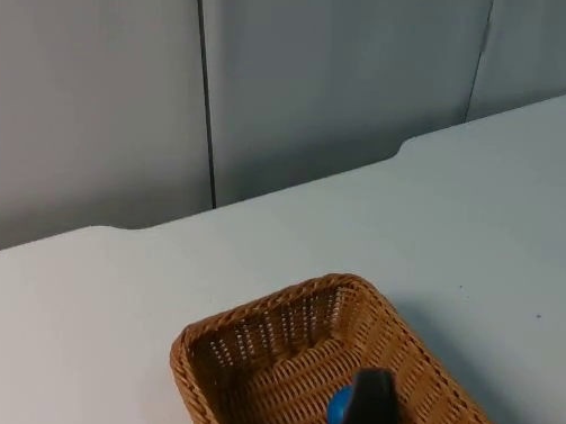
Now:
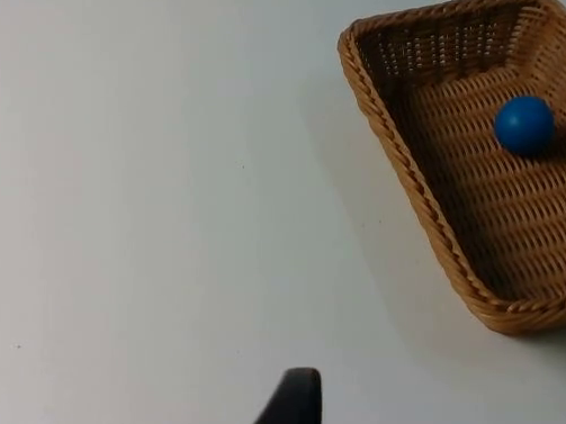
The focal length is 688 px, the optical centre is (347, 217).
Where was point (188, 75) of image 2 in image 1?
[15, 389]
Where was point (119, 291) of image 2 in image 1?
out of view
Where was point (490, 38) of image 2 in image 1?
[313, 316]
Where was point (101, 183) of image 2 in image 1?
out of view
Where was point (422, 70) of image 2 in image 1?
[255, 356]
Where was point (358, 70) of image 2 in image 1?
[191, 387]
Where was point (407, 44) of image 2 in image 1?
[238, 337]
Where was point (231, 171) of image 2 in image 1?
out of view
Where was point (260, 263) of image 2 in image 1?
out of view
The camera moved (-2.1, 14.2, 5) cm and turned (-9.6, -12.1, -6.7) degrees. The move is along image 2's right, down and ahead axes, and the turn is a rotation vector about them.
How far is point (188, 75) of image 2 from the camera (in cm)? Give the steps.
In image 1: (15, 389)
Lens distortion: small
Corrected for the turn = (15, 389) rotated by (9.6, 12.1, 6.7) degrees = (176, 234)
Parallax in y = 234 - 75 = 159 px
Pixels from centre = 234 - 217 = 17 px
Depth = (focal length · move down - pixels from centre · move ahead) / parallax = (688 · 14.2 - 17 · 5) / 159 = (9769.6 - 85) / 159 = 9684.6 / 159 = 60.9 cm
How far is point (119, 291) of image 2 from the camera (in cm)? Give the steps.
In image 1: out of view, so can't triangulate
Estimated depth ≈ 47.1 cm
